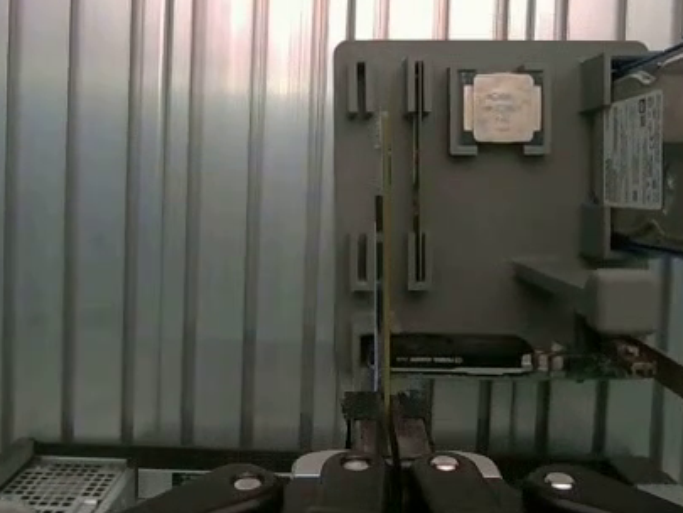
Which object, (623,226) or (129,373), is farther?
(129,373)

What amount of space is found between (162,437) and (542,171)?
0.999 ft

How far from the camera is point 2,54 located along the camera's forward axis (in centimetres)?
42.5

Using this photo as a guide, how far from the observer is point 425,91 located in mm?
408

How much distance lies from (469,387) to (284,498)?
1.187 feet

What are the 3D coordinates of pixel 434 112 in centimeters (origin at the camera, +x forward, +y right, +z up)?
(42.1, 6.0, 9.3)

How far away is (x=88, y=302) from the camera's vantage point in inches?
17.33

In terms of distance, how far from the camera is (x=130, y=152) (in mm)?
432

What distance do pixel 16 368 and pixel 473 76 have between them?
13.87 inches

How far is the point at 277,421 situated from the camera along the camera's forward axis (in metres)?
0.449

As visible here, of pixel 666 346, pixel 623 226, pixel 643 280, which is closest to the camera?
pixel 643 280

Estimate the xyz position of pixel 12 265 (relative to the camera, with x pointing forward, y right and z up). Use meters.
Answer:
(0.437, -0.215, -0.006)

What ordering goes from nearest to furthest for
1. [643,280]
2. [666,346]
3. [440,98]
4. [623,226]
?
[643,280]
[623,226]
[440,98]
[666,346]

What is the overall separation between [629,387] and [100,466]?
0.353 m

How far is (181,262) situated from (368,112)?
0.513ft

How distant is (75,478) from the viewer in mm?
417

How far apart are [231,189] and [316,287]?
0.278 feet

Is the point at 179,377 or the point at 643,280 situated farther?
the point at 179,377

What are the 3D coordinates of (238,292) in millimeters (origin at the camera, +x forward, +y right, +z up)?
(441, -67, -23)

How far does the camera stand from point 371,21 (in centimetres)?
42.5

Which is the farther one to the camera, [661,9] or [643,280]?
[661,9]

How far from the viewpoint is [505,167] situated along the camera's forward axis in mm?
426

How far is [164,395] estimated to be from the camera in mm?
446
